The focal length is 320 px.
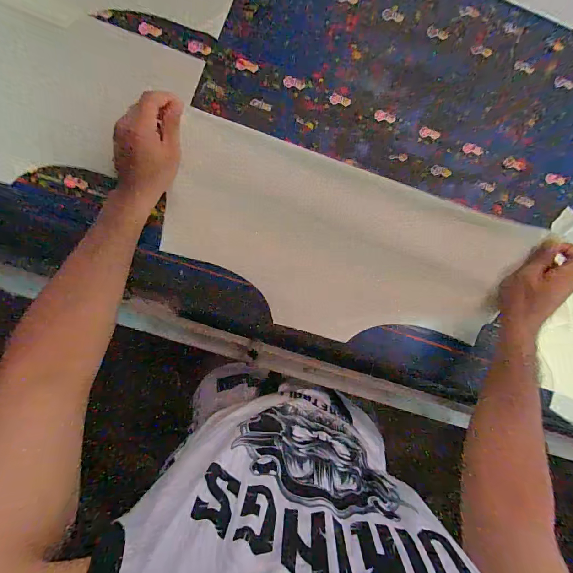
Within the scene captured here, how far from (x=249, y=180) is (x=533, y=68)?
0.495 metres

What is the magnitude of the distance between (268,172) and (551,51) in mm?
508

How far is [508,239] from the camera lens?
46.7 centimetres

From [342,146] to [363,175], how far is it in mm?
61

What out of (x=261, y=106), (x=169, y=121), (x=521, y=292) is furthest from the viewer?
(x=261, y=106)

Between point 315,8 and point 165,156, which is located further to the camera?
point 315,8

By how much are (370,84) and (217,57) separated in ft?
0.793

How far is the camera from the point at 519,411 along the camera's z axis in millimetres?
438

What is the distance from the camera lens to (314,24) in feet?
1.677

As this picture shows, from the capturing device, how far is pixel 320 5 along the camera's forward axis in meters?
0.510

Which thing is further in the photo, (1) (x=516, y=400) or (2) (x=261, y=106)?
(2) (x=261, y=106)

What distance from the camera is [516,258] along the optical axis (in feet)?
1.532

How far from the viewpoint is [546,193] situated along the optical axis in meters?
0.527

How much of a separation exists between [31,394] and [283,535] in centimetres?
26.0

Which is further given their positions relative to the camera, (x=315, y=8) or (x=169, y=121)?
(x=315, y=8)

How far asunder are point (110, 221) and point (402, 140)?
0.453 m

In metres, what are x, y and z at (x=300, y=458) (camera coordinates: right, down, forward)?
(0.015, 0.184, 0.348)

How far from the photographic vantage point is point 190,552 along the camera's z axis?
0.680 feet

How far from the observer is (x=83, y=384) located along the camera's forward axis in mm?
356

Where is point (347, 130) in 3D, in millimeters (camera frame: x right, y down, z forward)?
(96, -249, 516)

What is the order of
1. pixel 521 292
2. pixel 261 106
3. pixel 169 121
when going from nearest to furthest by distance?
pixel 169 121, pixel 521 292, pixel 261 106

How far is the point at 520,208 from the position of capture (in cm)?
53.3

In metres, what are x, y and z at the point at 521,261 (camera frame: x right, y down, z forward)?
(0.337, -0.036, 0.465)
